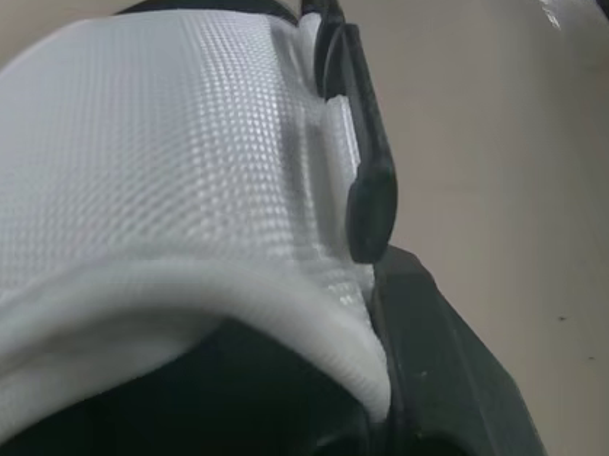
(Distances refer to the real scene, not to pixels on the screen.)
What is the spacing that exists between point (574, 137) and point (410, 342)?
0.17 metres

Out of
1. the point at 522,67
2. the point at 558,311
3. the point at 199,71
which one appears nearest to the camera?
the point at 199,71

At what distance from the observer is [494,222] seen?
0.568ft

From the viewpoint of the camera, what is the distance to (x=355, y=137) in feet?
0.23

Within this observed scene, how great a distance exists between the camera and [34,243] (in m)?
0.06

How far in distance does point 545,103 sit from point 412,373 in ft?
0.59

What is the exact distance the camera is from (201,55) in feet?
0.27

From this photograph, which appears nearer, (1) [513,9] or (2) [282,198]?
(2) [282,198]

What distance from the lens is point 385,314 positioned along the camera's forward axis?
68mm

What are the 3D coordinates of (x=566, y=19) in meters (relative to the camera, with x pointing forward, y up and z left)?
(0.256, 0.093, -0.116)

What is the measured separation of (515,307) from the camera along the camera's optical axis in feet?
0.51

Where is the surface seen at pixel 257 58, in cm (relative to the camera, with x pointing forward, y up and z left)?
(8.3, 2.5, 0.7)

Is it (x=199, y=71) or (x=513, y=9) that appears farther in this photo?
(x=513, y=9)

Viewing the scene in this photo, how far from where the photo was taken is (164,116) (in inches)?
2.76

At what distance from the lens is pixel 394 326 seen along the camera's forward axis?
6.7cm

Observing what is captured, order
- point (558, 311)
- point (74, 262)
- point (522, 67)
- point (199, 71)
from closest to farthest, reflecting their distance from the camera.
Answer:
1. point (74, 262)
2. point (199, 71)
3. point (558, 311)
4. point (522, 67)

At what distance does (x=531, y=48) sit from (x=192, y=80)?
0.663 ft

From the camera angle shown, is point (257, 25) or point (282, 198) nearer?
point (282, 198)

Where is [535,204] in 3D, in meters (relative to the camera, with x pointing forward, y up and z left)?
(0.180, 0.008, -0.072)

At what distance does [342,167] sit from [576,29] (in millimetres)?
229

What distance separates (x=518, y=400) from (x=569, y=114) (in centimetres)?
17.7

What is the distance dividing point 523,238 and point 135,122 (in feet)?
0.43

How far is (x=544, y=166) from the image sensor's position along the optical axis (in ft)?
0.63
